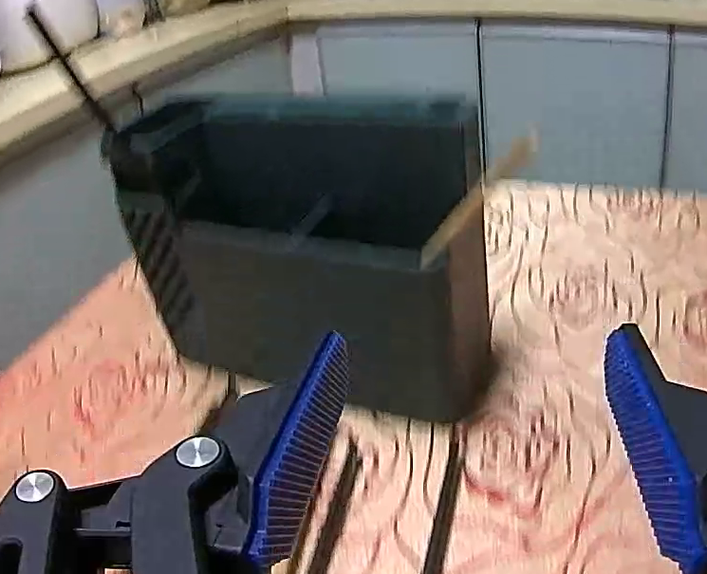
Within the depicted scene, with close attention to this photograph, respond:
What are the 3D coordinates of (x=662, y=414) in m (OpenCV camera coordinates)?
(0.049, 0.022, 0.085)

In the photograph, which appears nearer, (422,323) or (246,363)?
(422,323)

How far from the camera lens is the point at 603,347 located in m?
0.342

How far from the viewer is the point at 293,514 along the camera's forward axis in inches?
3.49

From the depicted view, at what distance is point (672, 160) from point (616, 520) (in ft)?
3.058

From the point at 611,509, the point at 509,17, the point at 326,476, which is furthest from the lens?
the point at 509,17

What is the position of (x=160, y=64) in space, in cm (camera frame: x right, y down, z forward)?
(-34.3, -36.1, 91.2)

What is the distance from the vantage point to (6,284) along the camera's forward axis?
2.440 feet

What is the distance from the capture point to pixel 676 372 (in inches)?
12.16

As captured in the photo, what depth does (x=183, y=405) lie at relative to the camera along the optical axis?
1.192ft

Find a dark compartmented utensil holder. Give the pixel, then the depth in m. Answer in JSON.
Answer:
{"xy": [331, 306], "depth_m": 0.291}

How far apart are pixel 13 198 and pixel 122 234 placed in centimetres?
22.8

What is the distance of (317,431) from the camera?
10.6cm

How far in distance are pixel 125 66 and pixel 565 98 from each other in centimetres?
78.9

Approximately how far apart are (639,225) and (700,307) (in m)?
0.118

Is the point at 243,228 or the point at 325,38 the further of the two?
the point at 325,38

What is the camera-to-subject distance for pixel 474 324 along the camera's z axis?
313 mm

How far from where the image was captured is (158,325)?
17.34 inches

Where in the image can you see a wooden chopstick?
[481, 191]
